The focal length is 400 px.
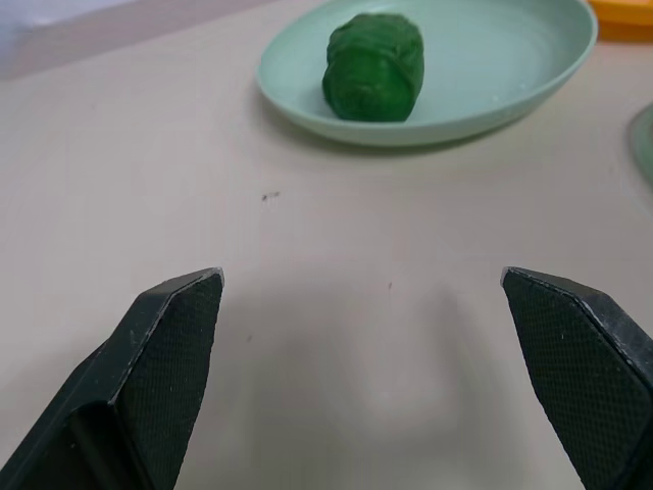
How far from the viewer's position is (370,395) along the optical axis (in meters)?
0.126

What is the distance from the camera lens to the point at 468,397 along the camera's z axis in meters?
0.116

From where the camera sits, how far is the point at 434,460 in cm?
10.6

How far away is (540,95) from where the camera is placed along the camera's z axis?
186mm

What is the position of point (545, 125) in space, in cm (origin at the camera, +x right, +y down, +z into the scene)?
(10.8, -6.0, 19.7)

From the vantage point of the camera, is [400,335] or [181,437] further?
[400,335]

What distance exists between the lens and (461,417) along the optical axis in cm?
11.2

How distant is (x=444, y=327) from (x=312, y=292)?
0.162 ft

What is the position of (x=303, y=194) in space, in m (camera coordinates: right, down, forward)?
(-0.011, -0.025, 0.195)

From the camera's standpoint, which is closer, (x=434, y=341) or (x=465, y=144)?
(x=434, y=341)

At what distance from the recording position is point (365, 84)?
0.641 ft

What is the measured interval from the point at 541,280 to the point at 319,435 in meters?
0.077

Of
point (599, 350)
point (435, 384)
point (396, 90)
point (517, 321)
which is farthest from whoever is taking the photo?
point (396, 90)

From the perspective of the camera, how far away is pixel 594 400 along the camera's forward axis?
6.8 cm

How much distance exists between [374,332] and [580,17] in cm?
21.4

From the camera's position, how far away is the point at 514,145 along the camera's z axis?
19.1 centimetres

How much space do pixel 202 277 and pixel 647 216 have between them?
0.535ft

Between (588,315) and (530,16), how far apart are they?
25.5cm

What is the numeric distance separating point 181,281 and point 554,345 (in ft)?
0.258

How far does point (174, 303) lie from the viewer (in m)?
0.075

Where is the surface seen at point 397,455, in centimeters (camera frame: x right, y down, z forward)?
(2.0, 5.8, 11.1)

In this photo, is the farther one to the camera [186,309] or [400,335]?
[400,335]

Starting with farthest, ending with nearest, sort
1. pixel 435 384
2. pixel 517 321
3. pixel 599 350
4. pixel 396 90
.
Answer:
pixel 396 90 > pixel 435 384 > pixel 517 321 > pixel 599 350
